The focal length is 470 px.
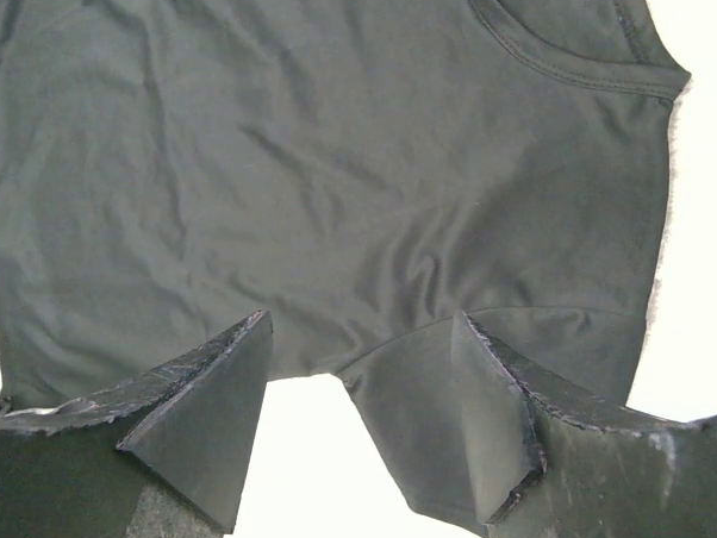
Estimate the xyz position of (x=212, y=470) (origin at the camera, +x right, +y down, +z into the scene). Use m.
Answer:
(-0.031, 0.043, 0.100)

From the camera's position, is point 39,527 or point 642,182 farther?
point 642,182

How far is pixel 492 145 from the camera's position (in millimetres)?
269

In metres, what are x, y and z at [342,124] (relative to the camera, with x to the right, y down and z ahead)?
(-0.010, -0.096, 0.310)

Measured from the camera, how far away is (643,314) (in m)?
0.238

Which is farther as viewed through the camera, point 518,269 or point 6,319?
point 6,319

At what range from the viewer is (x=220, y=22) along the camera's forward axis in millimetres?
352

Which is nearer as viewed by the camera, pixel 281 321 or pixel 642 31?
pixel 642 31

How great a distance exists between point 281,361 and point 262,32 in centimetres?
23.5

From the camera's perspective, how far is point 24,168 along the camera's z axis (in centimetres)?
45.5

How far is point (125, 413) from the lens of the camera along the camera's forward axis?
0.072 meters

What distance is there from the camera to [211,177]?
14.10 inches

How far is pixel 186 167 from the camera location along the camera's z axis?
36.9cm

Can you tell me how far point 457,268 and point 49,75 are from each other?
0.419 meters

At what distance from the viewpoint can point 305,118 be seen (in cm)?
32.2

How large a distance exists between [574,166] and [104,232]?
374 mm

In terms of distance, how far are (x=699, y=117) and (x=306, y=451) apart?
0.308 metres

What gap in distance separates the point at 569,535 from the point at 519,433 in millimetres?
16

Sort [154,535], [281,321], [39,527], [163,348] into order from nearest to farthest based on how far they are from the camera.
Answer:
[39,527]
[154,535]
[281,321]
[163,348]

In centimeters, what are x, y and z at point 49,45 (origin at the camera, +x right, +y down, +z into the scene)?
(-28.4, -20.6, 43.6)

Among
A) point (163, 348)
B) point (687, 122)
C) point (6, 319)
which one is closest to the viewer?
point (687, 122)

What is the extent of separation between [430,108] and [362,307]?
0.132m

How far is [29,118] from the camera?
1.479 ft
